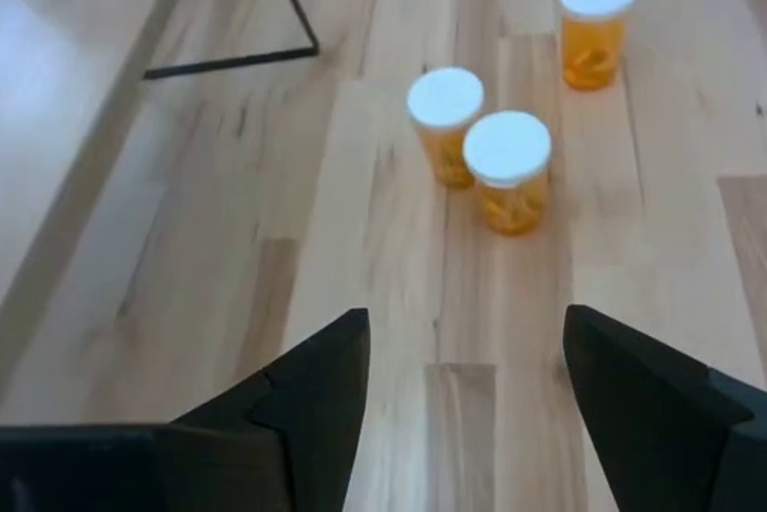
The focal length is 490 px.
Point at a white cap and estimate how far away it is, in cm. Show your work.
Position in the image: (509, 140)
Edge pixels: (468, 167), (546, 128)
Apparent span = √((546 - 468)² + (167 - 128)²) = 87 px
Actual span ≈ 4.6 cm
Depth = focal length × actual span / apparent span = 490 × 4.6 / 87 = 25.9 cm
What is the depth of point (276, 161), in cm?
37.9
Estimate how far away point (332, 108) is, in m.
0.394
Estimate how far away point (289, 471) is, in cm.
6.1
